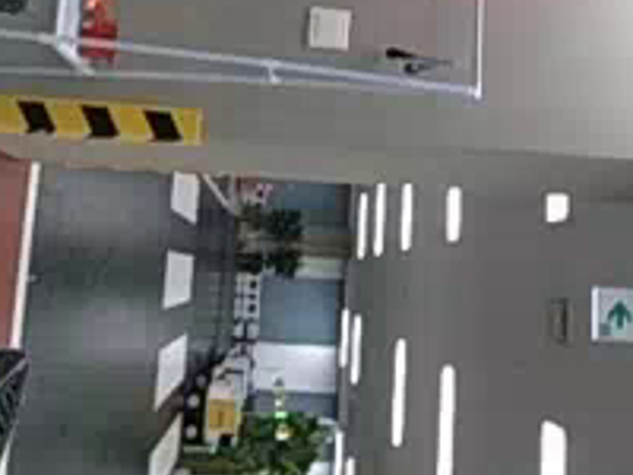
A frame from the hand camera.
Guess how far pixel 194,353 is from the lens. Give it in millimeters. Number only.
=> 9390
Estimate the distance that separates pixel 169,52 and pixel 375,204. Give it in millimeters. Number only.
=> 10175
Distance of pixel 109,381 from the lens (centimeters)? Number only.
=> 463.4
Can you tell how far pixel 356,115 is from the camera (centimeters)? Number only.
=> 202.3
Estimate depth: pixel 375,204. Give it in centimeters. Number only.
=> 1176.0
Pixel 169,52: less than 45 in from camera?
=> Nope
